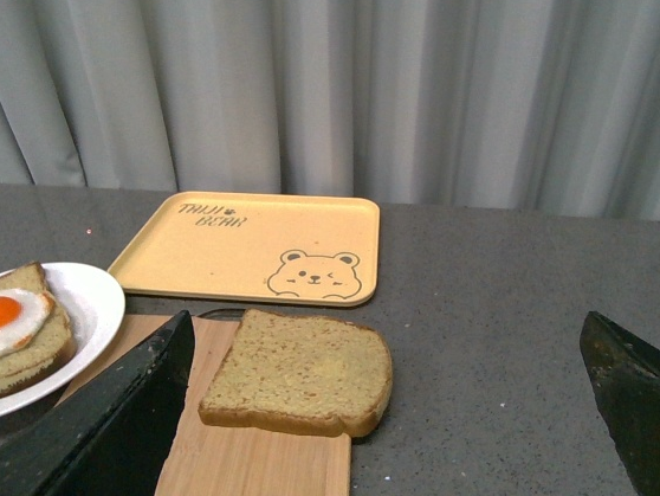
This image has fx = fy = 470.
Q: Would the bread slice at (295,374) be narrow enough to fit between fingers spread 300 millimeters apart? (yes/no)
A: Yes
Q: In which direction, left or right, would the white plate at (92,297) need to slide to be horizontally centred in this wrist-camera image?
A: Right
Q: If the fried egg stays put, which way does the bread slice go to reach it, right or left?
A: Left
